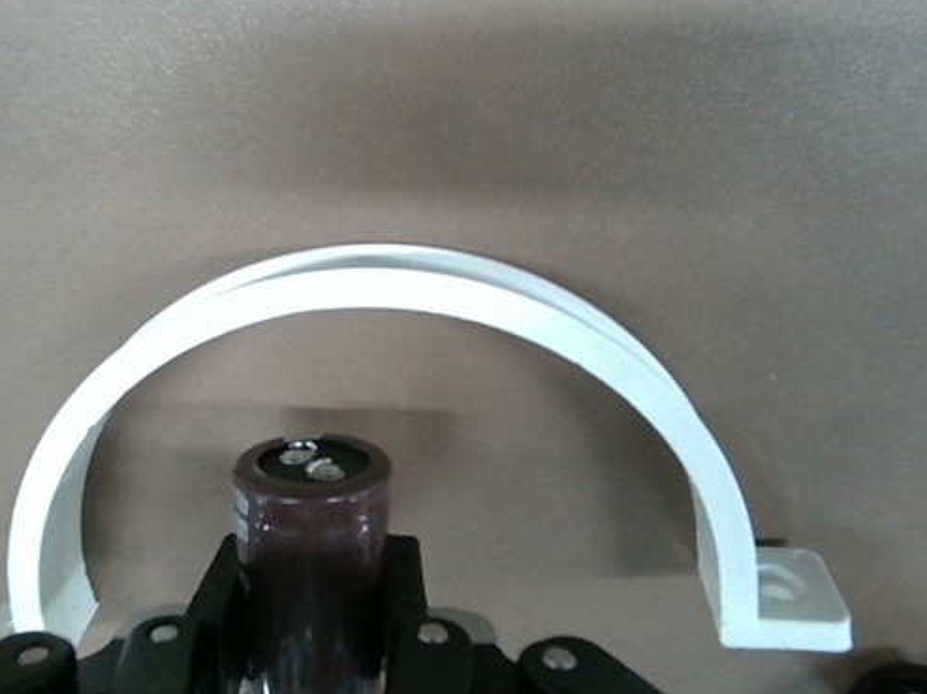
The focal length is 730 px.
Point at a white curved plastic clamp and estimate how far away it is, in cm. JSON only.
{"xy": [773, 597], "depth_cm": 15.3}
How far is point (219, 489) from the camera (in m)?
0.176
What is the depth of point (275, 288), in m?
0.135
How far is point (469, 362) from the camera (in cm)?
16.0
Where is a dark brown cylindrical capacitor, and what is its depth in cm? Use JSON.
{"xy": [313, 506], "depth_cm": 12.9}
